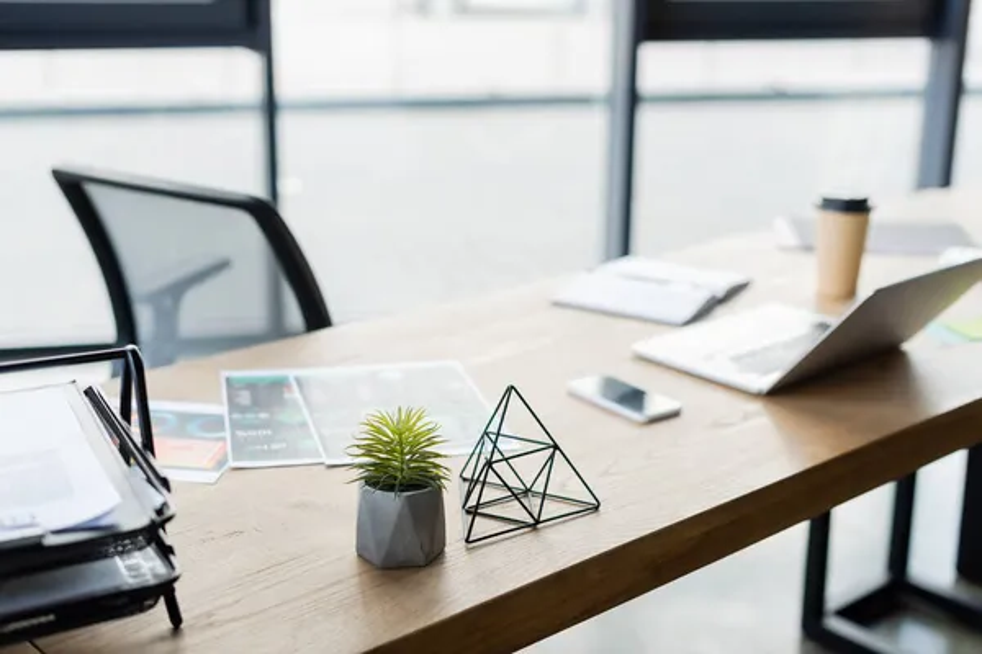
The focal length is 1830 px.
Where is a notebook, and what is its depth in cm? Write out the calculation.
Position in the image: (652, 290)
Edge pixels: (554, 298), (748, 283)
Size in pixels = √((748 - 554)² + (298 - 283)²) = 195 px
Actual size ≈ 27.5 cm
Distance = focal length · actual size / size in pixels = 1830 · 27.5 / 195 = 258.1 cm
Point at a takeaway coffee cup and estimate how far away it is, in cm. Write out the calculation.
Position in the image: (840, 244)
Edge pixels: (835, 298), (845, 197)
Size in pixels = √((845 - 835)² + (298 - 197)²) = 101 px
Actual size ≈ 14.2 cm
Distance = focal length · actual size / size in pixels = 1830 · 14.2 / 101 = 257.3 cm
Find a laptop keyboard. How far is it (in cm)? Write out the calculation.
Position in the image: (778, 352)
Edge pixels: (740, 368), (830, 326)
Size in pixels = √((830 - 740)² + (368 - 326)²) = 99 px
Actual size ≈ 12.4 cm
Distance = focal length · actual size / size in pixels = 1830 · 12.4 / 99 = 229.2 cm
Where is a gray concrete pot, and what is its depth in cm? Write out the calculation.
Position in the image: (400, 527)
Edge pixels: (359, 528), (445, 525)
Size in pixels = √((445 - 359)² + (528 - 525)²) = 86 px
Actual size ≈ 8.3 cm
Distance = focal length · actual size / size in pixels = 1830 · 8.3 / 86 = 176.6 cm
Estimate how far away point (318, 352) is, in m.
2.29
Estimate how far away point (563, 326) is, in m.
2.43
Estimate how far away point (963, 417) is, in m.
2.15
